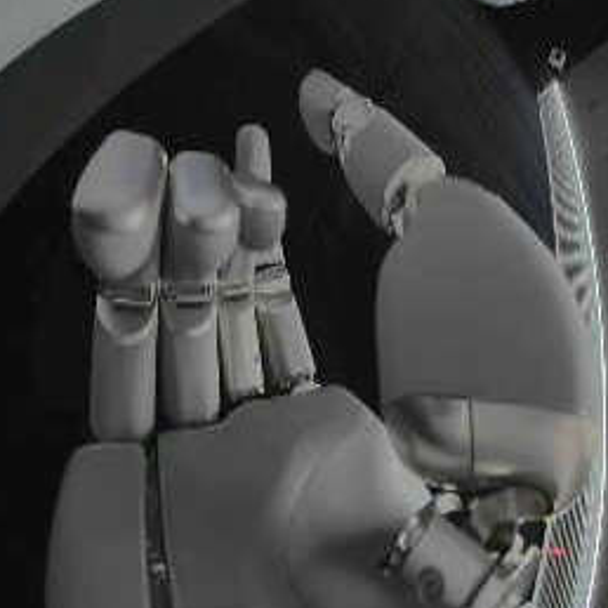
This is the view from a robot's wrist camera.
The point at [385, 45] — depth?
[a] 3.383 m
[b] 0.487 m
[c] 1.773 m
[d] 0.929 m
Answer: [d] 0.929 m
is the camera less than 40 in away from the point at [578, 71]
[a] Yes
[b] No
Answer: [b] No
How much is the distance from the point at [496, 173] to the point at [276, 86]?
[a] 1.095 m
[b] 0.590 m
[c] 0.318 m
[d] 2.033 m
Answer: [a] 1.095 m
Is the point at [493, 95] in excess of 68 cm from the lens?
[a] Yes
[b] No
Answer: [a] Yes
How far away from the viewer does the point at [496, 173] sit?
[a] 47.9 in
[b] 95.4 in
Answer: [a] 47.9 in
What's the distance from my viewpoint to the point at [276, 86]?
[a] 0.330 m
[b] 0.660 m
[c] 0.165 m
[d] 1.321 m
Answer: [b] 0.660 m
